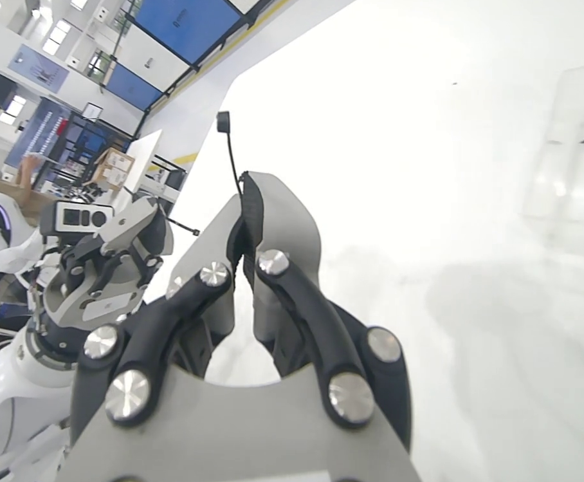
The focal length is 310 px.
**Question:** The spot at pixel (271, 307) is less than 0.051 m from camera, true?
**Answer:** no

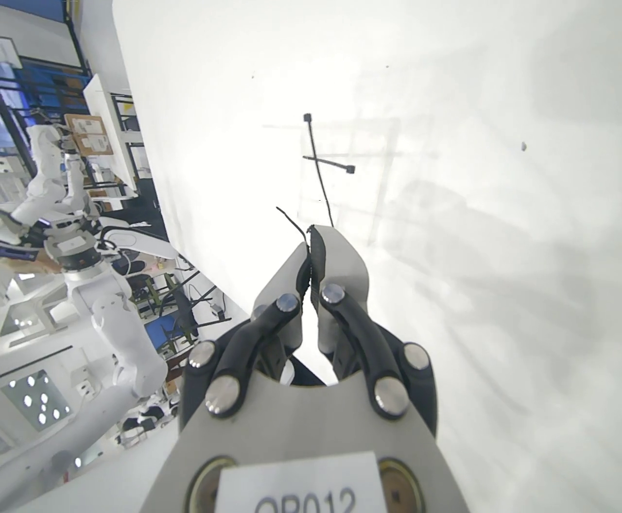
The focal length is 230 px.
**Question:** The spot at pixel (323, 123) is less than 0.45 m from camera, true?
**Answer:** yes

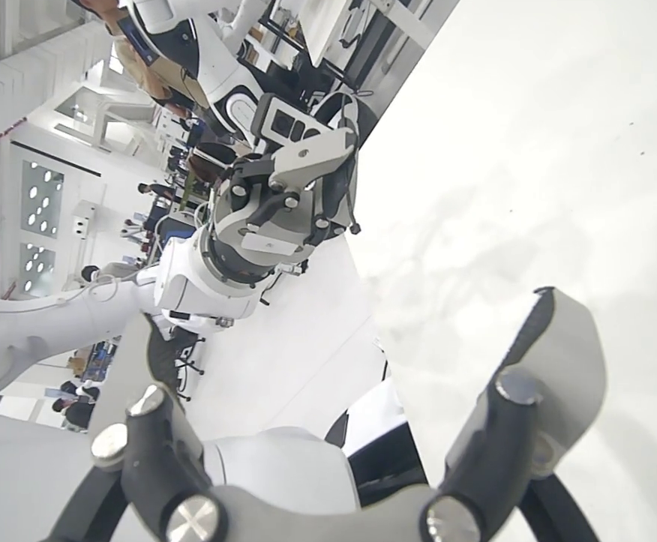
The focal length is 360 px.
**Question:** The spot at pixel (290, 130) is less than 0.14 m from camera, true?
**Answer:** no

